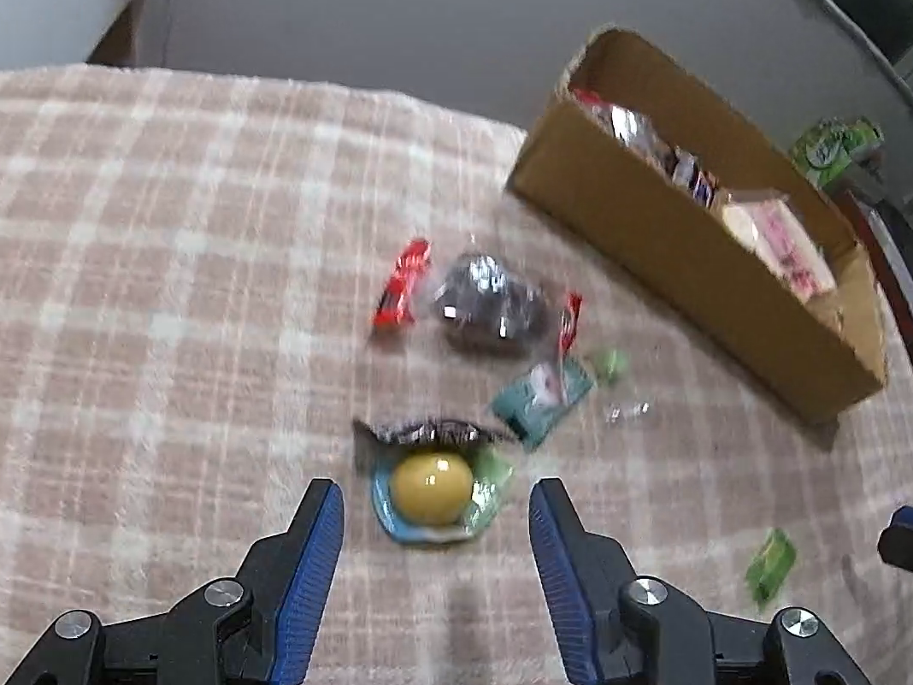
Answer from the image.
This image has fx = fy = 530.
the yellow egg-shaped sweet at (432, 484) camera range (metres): 0.164
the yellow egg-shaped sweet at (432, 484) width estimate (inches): 1.0
